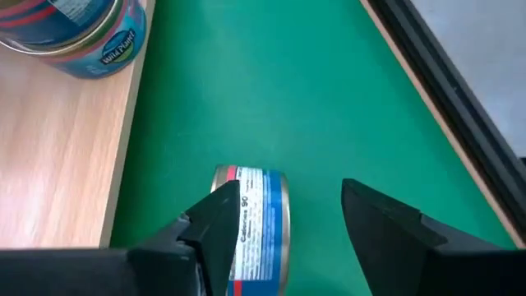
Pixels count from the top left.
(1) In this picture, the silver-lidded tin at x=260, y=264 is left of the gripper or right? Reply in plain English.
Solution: Left, as far as I can tell.
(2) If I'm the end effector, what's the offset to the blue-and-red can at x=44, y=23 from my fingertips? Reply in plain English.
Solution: The fingertips need to go 0.123 metres to the left, 0.068 metres up and 0.055 metres forward.
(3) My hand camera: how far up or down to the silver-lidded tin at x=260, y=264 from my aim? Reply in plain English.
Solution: That's 0.049 metres down, gripper frame.
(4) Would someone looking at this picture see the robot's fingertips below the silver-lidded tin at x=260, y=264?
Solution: No.
